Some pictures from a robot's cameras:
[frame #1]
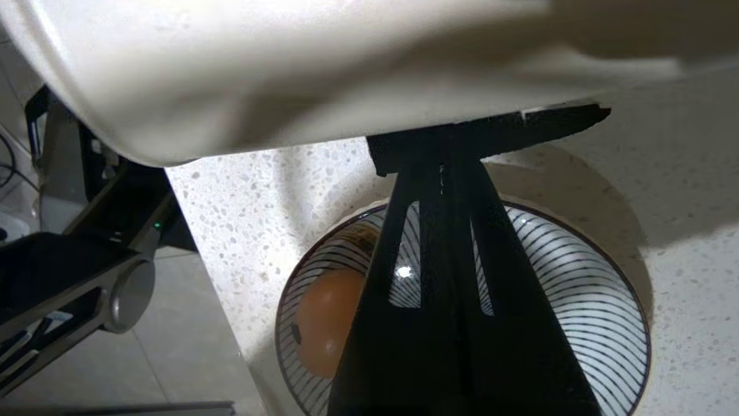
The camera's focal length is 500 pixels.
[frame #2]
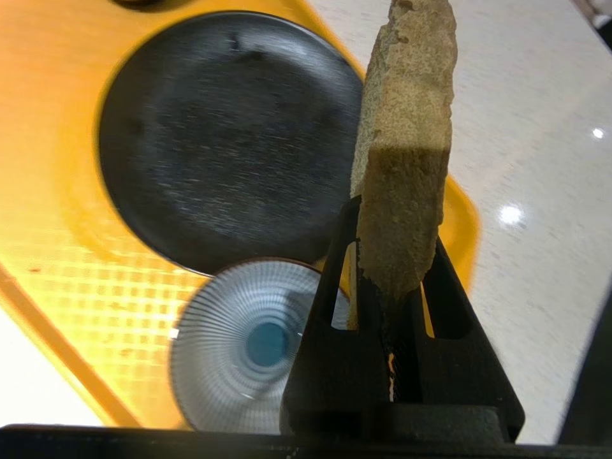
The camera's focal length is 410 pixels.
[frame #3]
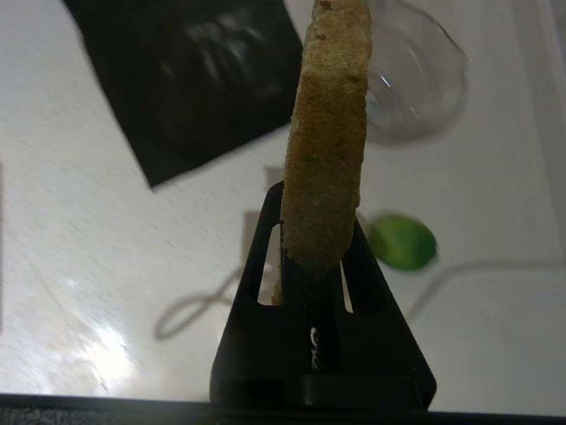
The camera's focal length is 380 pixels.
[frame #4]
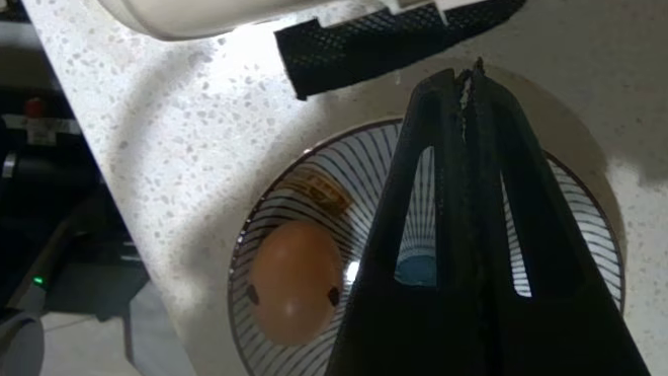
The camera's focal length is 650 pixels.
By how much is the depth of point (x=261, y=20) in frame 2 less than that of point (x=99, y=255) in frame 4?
79.5 cm
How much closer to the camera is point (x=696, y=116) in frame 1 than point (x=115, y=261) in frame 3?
19.0 cm
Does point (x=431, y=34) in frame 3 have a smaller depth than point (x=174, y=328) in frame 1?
yes
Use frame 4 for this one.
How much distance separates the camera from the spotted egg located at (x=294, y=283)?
~29.1 cm
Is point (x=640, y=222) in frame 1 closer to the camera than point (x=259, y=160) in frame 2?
yes
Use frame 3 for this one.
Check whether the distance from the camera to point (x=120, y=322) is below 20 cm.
no
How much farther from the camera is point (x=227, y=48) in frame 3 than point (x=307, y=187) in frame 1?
21.3 cm
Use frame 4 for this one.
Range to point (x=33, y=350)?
~81.2 cm
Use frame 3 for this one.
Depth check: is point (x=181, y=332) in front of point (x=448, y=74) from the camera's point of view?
yes
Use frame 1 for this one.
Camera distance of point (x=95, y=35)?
~6.7 cm
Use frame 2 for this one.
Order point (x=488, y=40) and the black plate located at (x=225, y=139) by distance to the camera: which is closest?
the black plate located at (x=225, y=139)
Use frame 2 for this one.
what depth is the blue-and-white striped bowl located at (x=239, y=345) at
~28.7 cm
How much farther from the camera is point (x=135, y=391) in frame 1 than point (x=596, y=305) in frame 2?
113.3 cm
